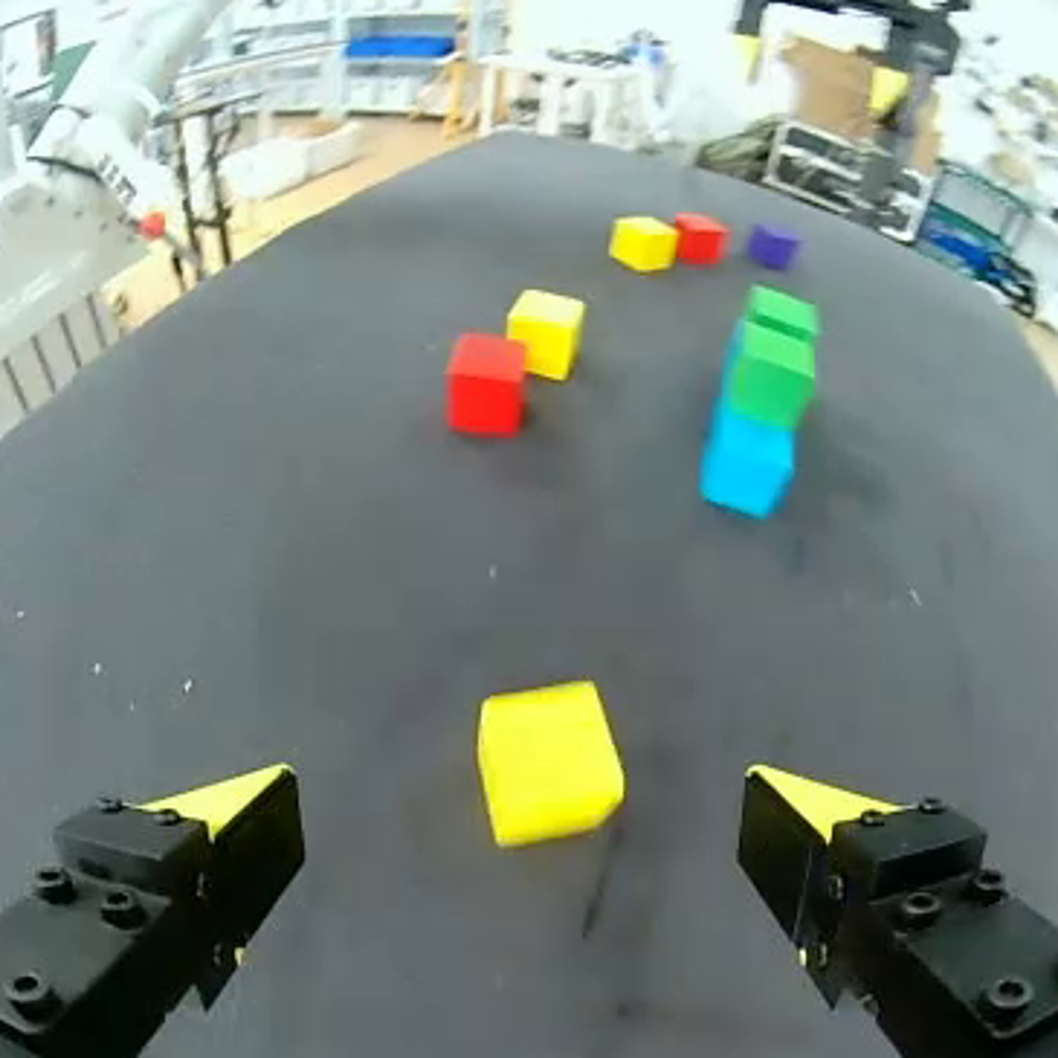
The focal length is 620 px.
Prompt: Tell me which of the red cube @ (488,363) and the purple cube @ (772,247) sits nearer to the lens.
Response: the red cube

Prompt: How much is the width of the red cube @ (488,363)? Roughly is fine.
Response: 3cm

